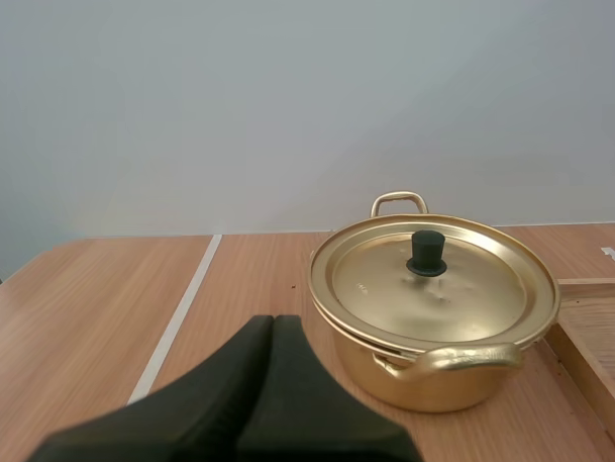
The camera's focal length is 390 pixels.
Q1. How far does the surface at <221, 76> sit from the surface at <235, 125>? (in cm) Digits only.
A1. 5.3

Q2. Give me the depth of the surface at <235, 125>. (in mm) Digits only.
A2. 438

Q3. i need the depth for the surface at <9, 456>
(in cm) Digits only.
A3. 24.9

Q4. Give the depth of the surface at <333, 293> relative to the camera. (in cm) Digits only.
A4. 26.6

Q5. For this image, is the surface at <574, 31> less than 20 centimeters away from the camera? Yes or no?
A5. no

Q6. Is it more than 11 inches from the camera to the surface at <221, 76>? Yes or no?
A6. yes

